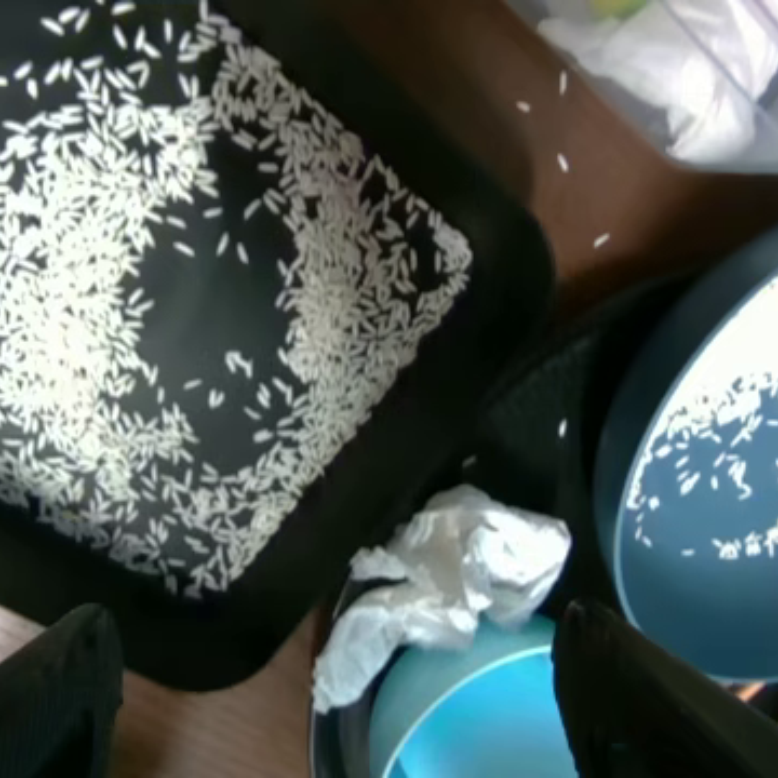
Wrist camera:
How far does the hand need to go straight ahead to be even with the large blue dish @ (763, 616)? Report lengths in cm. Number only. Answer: 16.0
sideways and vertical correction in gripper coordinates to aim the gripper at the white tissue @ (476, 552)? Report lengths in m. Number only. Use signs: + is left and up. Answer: (-0.048, -0.085)
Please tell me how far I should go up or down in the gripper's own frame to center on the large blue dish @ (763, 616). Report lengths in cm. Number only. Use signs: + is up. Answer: -15.0
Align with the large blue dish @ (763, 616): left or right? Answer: right
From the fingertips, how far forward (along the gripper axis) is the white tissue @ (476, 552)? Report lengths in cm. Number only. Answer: 12.5
